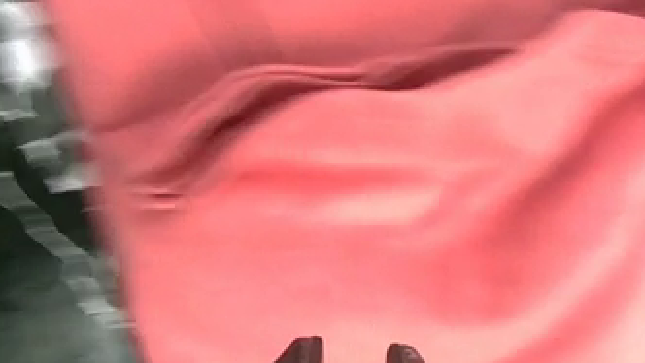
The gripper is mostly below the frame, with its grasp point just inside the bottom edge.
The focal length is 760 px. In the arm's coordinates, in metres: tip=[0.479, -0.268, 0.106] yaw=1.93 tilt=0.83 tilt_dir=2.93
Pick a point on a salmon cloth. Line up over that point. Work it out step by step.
Salmon cloth: at (403, 47)
Where the gripper would land: (230, 290)
Error right in the image ≈ 0.057 m
Error up in the image ≈ 0.067 m
Image right, in the arm's axes = (cos(yaw), sin(yaw)) = (cos(1.93), sin(1.93)) = (-0.352, 0.936)
Image up, in the arm's axes = (-sin(yaw), cos(yaw)) = (-0.936, -0.352)
Move = error right × image right + error up × image up = 0.057 × (-0.352, 0.936) + 0.067 × (-0.936, -0.352) = (-0.083, 0.030) m
New position = tip + move = (0.479, -0.268) + (-0.083, 0.030) = (0.396, -0.238) m
Length of the move = √((-0.083)² + 0.030²) = 0.088 m
Lined up before the move (within 0.02 m)? 0.088 ≥ 0.02, so no
